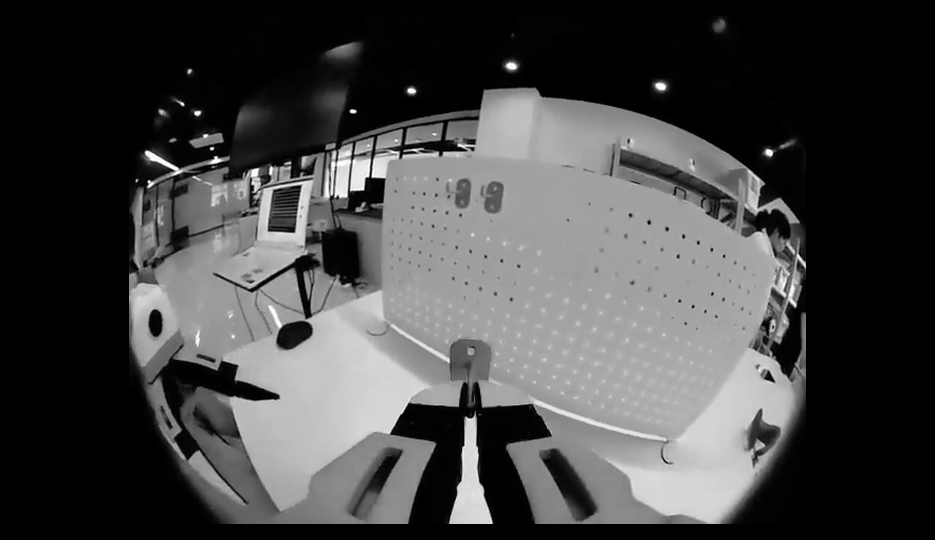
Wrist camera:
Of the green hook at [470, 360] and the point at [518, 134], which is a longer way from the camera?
the point at [518, 134]
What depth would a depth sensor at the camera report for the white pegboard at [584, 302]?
263 mm
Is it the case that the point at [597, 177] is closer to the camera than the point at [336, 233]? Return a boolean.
true
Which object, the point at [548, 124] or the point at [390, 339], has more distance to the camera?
the point at [548, 124]
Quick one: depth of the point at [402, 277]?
433 mm
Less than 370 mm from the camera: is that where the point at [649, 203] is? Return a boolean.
true
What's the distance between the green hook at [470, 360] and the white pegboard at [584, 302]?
199 mm
